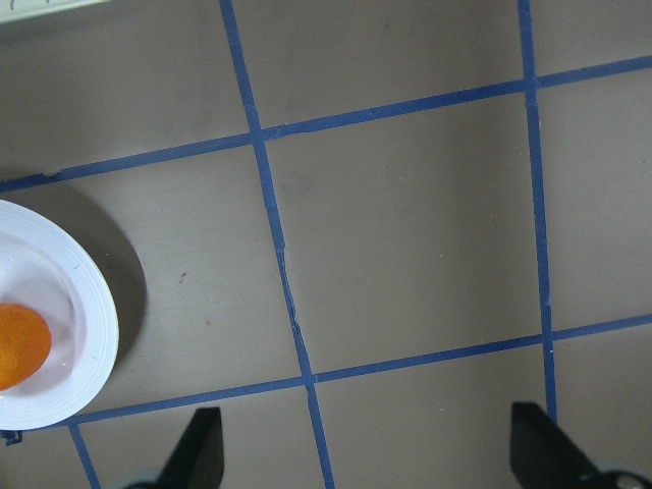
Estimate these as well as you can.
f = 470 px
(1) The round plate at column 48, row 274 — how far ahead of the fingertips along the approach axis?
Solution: Depth-wise, along the approach, the round plate at column 48, row 274 lies in front of the fingers by 269 mm.
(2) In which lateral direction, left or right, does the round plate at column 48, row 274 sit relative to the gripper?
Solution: Relative to my fingers, the round plate at column 48, row 274 is on my left.
